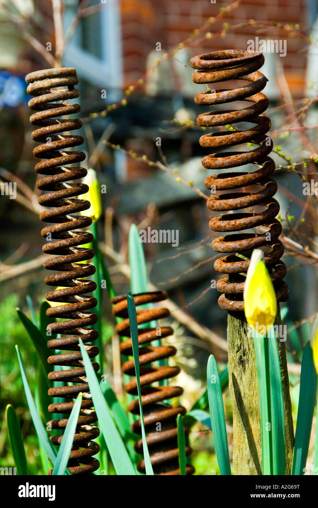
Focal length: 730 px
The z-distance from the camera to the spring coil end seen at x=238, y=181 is 57 centimeters.
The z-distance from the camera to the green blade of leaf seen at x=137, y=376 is 59 centimeters.
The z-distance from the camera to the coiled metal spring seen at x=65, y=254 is 61 centimeters.
